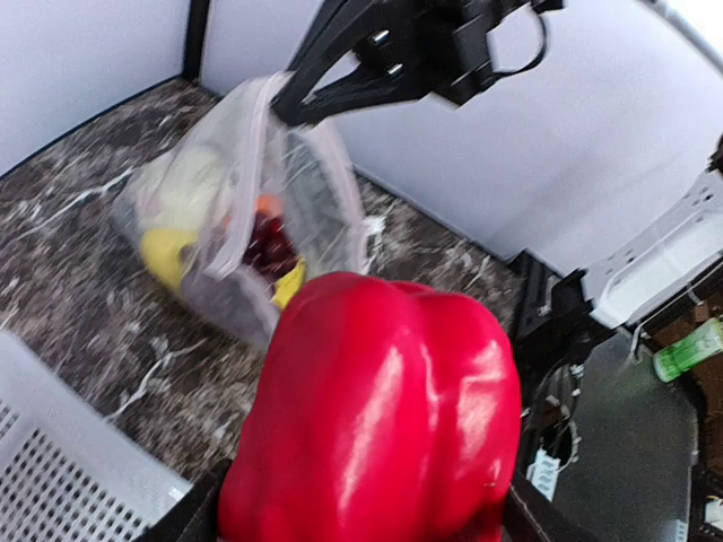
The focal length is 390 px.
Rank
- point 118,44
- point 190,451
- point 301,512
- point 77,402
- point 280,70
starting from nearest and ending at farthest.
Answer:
point 301,512 < point 77,402 < point 190,451 < point 118,44 < point 280,70

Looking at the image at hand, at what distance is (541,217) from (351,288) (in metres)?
0.602

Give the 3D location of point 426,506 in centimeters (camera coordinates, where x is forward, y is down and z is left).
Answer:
(6.6, 4.6, -1.5)

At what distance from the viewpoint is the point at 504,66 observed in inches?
17.92

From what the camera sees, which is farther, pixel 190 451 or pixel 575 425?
pixel 575 425

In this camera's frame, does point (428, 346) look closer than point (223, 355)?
Yes

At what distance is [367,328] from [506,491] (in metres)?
0.049

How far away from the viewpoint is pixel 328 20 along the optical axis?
16.1 cm

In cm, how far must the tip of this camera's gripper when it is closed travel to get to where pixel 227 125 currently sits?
16.6

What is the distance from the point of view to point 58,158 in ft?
1.393

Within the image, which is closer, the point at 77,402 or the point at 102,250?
the point at 77,402

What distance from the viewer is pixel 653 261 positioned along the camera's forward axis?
0.951ft

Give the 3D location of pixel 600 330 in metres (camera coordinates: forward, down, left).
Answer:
(0.357, 0.062, -0.268)

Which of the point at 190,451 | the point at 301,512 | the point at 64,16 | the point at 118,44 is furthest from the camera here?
the point at 118,44

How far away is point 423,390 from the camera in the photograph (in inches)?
2.67

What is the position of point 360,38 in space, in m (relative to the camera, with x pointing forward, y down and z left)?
(0.161, -0.110, -0.004)

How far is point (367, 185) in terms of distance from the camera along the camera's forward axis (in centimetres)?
58.7

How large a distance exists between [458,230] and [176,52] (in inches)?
24.78

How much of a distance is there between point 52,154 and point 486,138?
25.53 inches

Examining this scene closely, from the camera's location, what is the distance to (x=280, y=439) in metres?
0.066

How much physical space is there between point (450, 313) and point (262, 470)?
4.8 centimetres

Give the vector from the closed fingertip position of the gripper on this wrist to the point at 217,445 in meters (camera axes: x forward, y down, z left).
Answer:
(0.220, 0.102, 0.124)

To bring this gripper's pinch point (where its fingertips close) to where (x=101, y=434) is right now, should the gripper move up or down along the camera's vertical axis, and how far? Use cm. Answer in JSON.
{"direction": "down", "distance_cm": 5.0}

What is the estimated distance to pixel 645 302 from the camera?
0.314m

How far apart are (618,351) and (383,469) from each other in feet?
2.256

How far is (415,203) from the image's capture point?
2.223ft

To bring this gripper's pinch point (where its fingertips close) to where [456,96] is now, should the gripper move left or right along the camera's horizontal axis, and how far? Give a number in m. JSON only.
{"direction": "right", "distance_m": 0.050}
